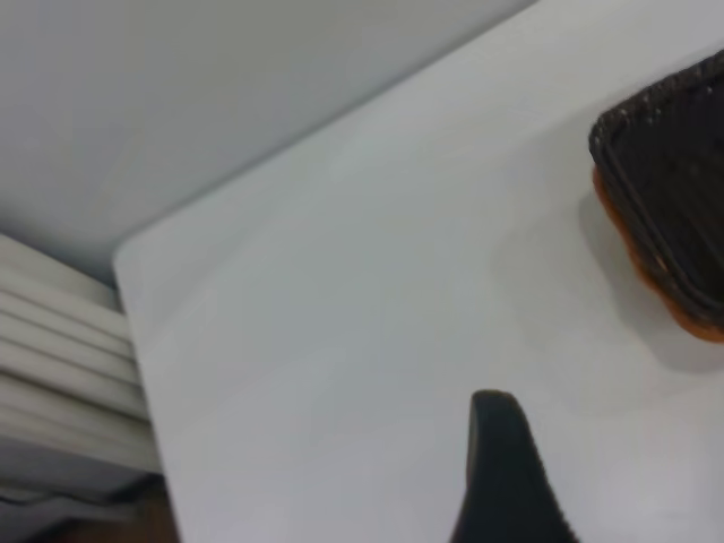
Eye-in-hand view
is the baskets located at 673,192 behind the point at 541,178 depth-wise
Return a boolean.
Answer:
False
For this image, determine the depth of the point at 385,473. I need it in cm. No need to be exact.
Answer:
The depth is 65cm.
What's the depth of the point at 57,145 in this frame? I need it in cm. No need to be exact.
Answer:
It's about 70cm away.
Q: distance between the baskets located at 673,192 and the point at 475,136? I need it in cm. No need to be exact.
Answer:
It's about 23cm.
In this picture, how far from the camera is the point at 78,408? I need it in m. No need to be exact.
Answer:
It's 0.86m away.
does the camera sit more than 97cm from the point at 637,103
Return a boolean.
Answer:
False
